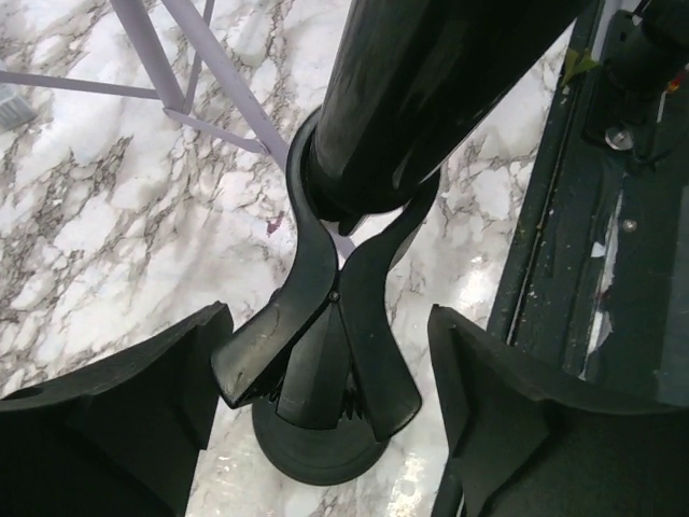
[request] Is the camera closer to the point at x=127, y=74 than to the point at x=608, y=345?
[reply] nope
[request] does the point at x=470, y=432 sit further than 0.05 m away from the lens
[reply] yep
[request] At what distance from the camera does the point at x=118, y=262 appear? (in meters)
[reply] 0.364
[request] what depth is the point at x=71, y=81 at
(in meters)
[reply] 0.422
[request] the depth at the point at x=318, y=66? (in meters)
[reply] 0.450
